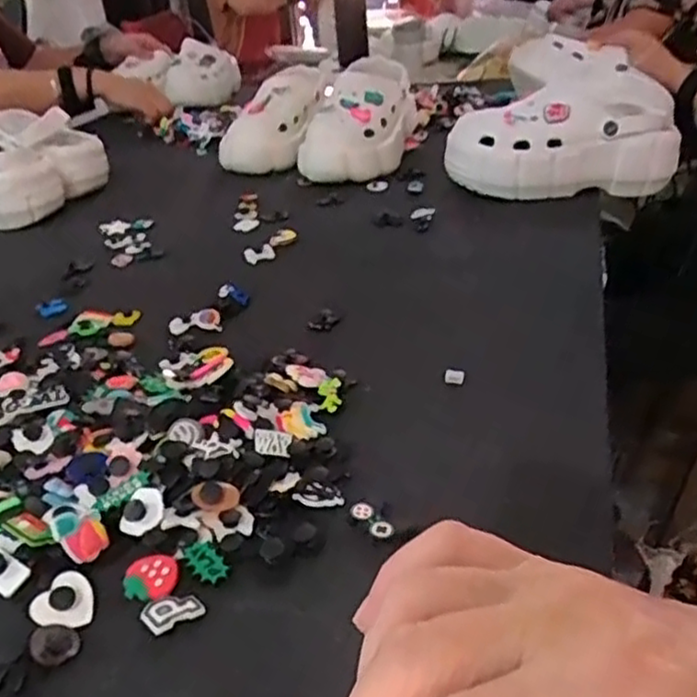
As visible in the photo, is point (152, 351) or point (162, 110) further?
point (162, 110)

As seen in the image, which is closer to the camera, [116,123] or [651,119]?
[651,119]

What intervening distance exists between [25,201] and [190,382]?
1.577 ft

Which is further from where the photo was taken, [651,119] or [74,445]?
[651,119]

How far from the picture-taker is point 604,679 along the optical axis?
0.460ft

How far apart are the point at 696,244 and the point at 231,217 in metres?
0.65

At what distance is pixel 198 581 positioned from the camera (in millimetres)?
337

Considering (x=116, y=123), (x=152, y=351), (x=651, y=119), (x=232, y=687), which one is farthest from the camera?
(x=116, y=123)

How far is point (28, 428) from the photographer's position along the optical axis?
1.420 feet

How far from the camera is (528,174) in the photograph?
30.90 inches

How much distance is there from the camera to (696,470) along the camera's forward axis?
1.39 meters

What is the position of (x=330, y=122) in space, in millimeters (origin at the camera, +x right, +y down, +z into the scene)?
(-23, -290, 902)

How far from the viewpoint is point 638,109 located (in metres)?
0.82

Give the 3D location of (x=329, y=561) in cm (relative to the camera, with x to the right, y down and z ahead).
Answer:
(-0.9, 10.4, 34.3)

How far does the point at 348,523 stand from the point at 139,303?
0.35 m

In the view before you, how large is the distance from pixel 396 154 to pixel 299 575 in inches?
29.42

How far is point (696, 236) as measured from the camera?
38.75 inches

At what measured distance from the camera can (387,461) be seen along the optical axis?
417mm

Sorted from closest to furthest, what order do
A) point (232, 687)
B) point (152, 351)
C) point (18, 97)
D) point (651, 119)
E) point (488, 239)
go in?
1. point (232, 687)
2. point (152, 351)
3. point (488, 239)
4. point (651, 119)
5. point (18, 97)

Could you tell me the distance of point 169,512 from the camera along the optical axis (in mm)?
369

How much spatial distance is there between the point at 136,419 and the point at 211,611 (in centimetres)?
15.2

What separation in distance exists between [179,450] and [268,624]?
13.0 centimetres

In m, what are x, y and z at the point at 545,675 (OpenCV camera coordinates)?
(0.041, 0.068, 0.145)
